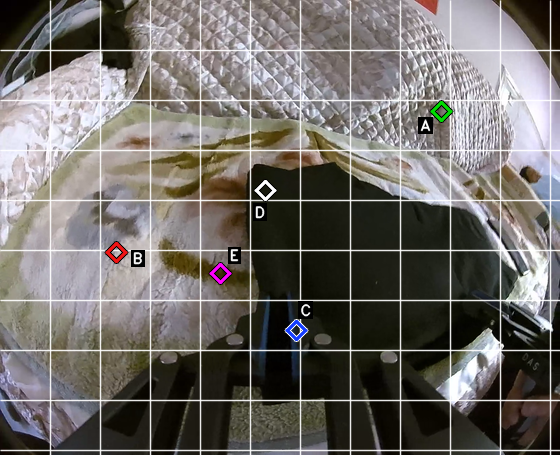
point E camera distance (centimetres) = 14.4
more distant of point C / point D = point D
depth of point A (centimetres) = 41.1
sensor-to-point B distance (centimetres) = 12.8
